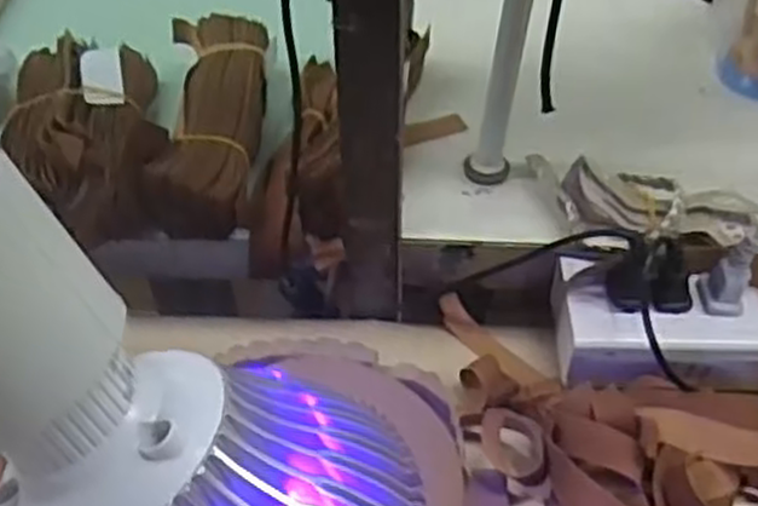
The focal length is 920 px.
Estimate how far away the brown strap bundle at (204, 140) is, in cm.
59.3
